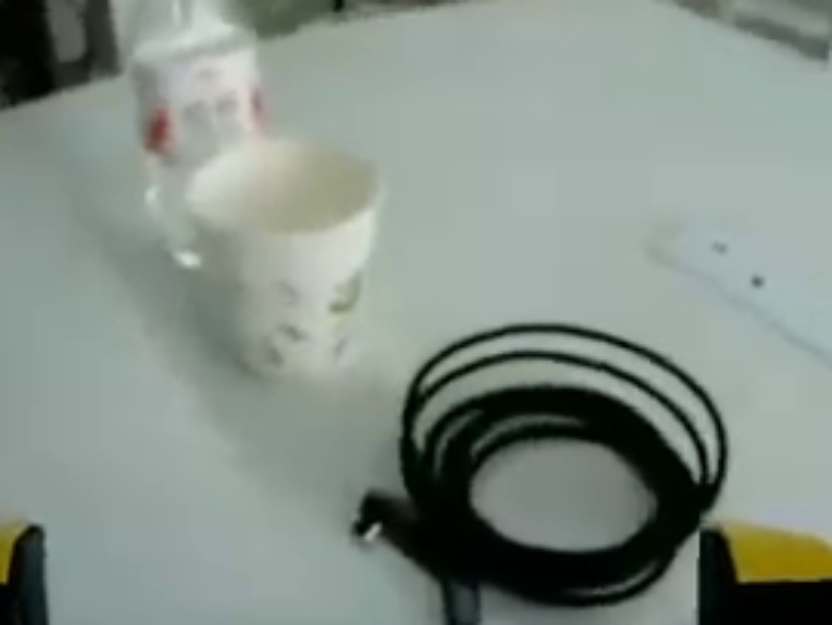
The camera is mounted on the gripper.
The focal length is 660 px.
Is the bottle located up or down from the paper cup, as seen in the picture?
Up.
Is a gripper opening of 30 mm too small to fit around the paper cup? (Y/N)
Y.
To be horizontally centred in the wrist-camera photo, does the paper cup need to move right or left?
Right.
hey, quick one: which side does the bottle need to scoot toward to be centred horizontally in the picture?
Right.
